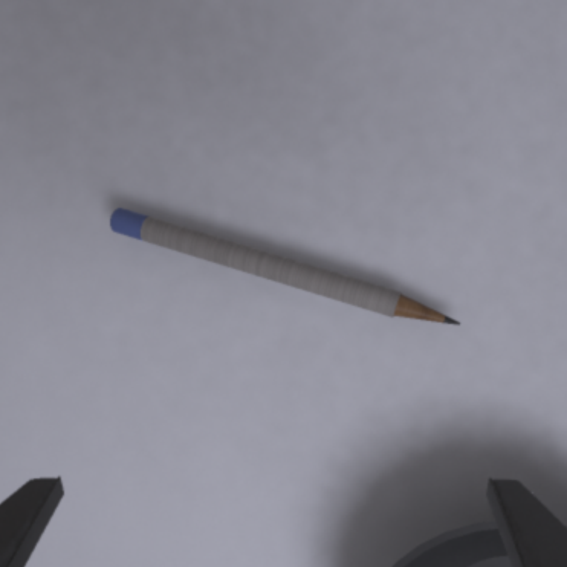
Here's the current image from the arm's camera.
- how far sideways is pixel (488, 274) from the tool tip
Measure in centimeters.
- Approximately 7 centimeters right.
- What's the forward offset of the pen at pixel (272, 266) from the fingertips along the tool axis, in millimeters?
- Roughly 115 millimeters.
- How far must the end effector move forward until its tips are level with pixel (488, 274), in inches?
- About 4 inches, forward only.
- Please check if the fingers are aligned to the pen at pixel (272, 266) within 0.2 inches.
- no
